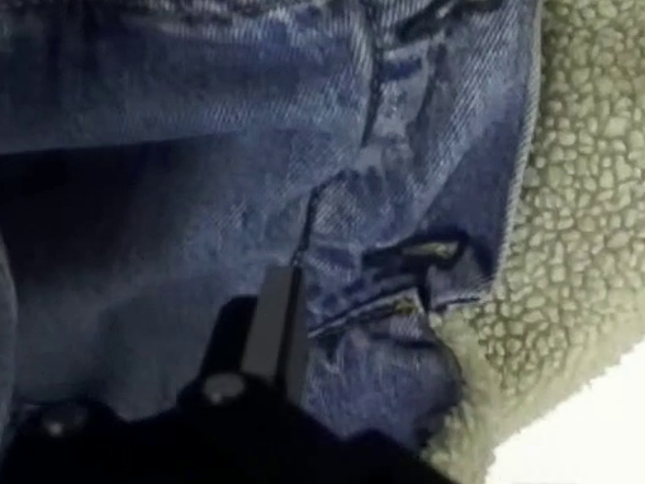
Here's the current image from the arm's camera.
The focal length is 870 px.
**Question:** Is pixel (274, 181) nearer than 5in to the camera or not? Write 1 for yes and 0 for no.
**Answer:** 0

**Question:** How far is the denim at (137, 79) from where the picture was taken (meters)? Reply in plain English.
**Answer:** Seen from the camera, the denim at (137, 79) lies at a depth of 0.195m.

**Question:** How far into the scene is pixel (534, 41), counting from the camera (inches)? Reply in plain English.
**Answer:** Pixel (534, 41) is at a depth of 8.0in.

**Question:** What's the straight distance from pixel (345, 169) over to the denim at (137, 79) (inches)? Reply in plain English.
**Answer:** The straight-line distance between pixel (345, 169) and the denim at (137, 79) is 2.1in.

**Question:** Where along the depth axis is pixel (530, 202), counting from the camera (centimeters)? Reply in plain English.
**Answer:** In this image, the depth of pixel (530, 202) is roughly 22.6cm.

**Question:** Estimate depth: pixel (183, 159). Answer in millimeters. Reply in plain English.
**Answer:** Pixel (183, 159) has a depth from the camera of 211mm.

